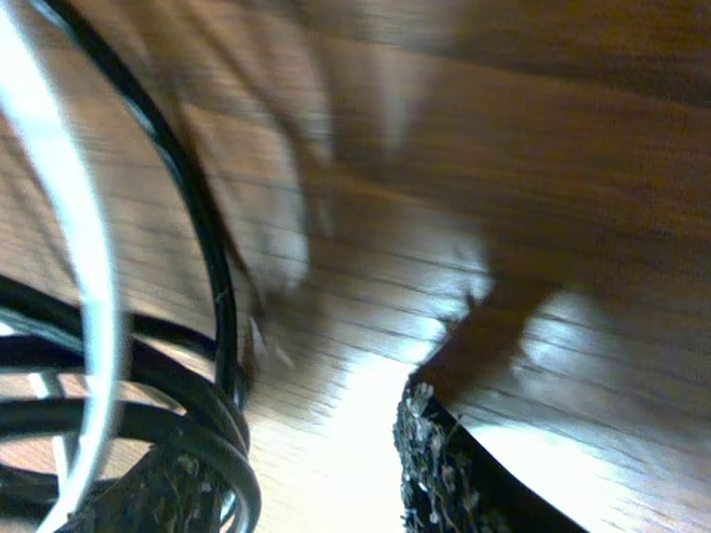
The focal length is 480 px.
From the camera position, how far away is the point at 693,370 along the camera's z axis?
0.073 metres

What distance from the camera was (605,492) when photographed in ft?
0.290

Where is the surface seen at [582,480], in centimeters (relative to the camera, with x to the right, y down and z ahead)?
(4.0, 3.8, 8.9)

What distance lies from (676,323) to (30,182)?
13.6 cm

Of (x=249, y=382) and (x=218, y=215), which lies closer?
(x=218, y=215)

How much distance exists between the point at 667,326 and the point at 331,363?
0.190 feet

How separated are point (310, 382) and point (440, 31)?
0.074 m

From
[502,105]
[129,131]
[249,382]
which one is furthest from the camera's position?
[249,382]

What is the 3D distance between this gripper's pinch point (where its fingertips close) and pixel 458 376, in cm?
3.3

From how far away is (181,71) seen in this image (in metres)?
0.082

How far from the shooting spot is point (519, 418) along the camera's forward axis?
0.290 ft

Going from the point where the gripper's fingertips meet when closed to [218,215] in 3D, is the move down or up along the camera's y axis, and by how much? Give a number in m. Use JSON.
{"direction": "up", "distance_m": 0.045}

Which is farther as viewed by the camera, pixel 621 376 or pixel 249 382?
pixel 249 382

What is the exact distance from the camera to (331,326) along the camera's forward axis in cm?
9.6

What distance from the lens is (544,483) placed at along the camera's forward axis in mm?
93

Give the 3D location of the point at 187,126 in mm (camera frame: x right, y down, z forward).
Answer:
(-32, -26, 87)

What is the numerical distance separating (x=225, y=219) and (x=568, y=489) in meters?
0.082

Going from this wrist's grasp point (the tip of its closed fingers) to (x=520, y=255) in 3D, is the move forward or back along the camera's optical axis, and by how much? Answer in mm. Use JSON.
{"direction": "back", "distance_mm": 20}

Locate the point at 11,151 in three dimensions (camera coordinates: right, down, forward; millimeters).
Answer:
(-86, -29, 110)

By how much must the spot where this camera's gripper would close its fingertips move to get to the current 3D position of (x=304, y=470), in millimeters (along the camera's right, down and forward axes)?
(-3, 18, 28)

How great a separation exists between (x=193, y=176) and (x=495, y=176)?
0.056m

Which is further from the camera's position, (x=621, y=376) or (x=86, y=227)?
(x=86, y=227)

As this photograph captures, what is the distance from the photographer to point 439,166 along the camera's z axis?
0.073 meters

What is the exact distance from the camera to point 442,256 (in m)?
0.080

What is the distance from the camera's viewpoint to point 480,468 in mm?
66

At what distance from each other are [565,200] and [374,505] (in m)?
0.086

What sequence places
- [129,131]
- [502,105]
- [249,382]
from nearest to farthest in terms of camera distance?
1. [502,105]
2. [129,131]
3. [249,382]
